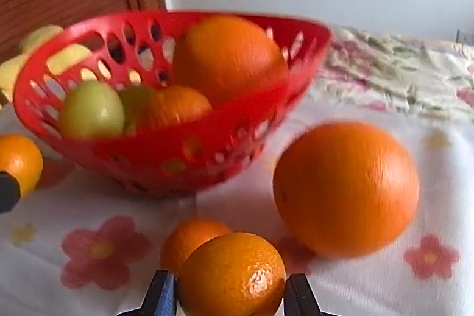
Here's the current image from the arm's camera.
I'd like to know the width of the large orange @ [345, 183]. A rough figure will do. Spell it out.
eight centimetres

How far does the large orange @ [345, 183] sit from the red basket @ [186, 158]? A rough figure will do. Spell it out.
nine centimetres

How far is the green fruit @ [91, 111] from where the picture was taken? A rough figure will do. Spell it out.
twenty-four centimetres

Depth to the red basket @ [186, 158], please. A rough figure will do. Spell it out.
twenty-one centimetres

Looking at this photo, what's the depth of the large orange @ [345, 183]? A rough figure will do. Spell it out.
eighteen centimetres

